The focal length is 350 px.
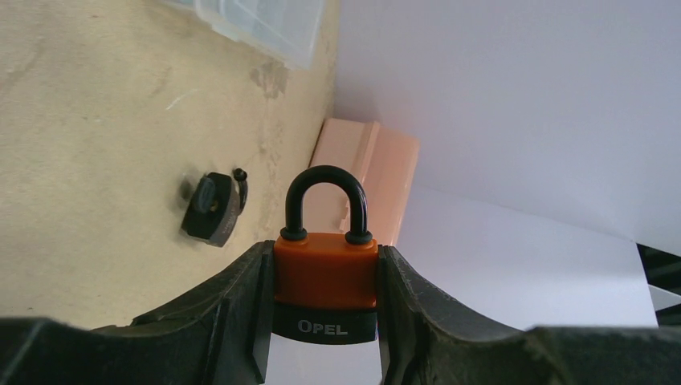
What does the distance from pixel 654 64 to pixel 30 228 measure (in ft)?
2.59

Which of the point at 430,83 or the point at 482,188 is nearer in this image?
the point at 430,83

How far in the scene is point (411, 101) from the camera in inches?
29.73

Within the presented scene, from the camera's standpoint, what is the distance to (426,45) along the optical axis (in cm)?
63.1

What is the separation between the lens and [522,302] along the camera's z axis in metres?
0.86

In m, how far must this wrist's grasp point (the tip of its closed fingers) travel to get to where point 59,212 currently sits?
0.13

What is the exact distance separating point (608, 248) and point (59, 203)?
1.18 meters

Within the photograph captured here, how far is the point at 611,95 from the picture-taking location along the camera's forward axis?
2.031 feet

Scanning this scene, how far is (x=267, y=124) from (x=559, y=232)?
35.90 inches

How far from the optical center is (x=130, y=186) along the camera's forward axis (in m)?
0.20

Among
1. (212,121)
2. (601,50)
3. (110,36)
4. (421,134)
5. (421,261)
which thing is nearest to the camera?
(110,36)

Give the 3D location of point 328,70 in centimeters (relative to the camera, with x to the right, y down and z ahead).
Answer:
(-3.3, -24.1, 66.8)

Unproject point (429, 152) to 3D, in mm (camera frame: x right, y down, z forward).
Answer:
(213, -109, 882)

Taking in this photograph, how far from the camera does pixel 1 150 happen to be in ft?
0.43

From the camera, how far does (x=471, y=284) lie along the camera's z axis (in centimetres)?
88.2

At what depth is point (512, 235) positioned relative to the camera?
3.128 feet

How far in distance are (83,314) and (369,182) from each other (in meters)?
0.55

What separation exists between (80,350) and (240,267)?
0.230 ft

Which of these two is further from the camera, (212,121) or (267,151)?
(267,151)

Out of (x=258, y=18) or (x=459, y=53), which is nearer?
(x=258, y=18)

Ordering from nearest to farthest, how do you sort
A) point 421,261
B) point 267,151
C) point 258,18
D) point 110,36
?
point 110,36 → point 258,18 → point 267,151 → point 421,261

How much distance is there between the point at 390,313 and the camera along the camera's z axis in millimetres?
105

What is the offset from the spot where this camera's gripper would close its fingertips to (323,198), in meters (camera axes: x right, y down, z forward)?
(-0.037, -0.018, 0.542)

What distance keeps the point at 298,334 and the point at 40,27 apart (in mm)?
155

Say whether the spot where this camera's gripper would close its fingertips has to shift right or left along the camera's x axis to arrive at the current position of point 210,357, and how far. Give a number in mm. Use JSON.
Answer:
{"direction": "left", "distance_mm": 20}

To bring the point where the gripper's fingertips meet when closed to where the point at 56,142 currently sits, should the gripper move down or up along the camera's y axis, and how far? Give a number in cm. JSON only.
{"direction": "up", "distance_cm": 4.8}

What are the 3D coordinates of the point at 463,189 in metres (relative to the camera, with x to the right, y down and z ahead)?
(0.333, -0.016, 0.975)
